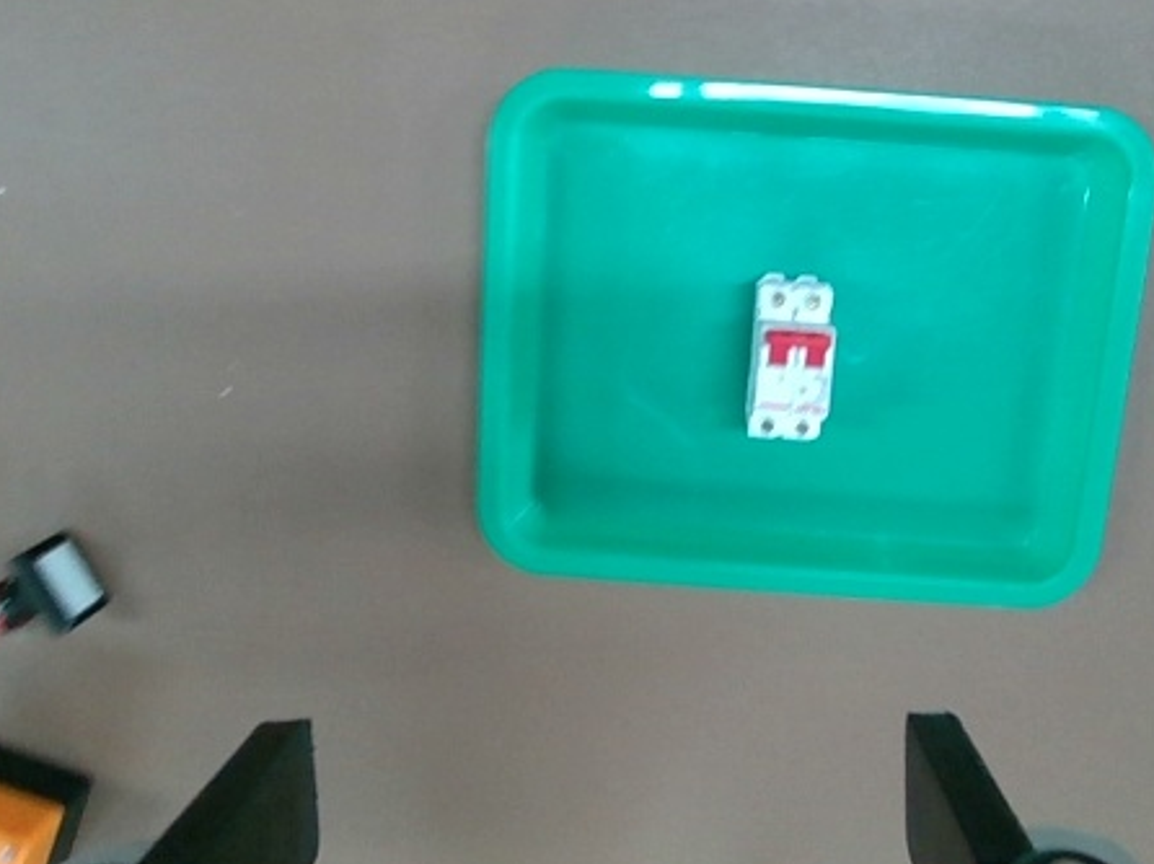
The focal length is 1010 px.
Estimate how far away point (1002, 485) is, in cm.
55.3
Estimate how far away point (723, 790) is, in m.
0.59
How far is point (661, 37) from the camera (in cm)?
50.9
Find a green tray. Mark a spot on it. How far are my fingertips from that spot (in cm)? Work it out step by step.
Where the fingertips would meet: pixel (610, 733), depth ≈ 16.4 cm
Green tray: pixel (976, 234), depth ≈ 52.6 cm
Forward = object depth - fingertip depth = 52.6 - 16.4 = 36.2 cm
Right of the fingertips ≈ 16.9 cm
Down from the fingertips ≈ -13.1 cm
Distance = √(forward² + right² + down²) = √(36.2² + 16.9² + (-13.1)²) = 42.0 cm
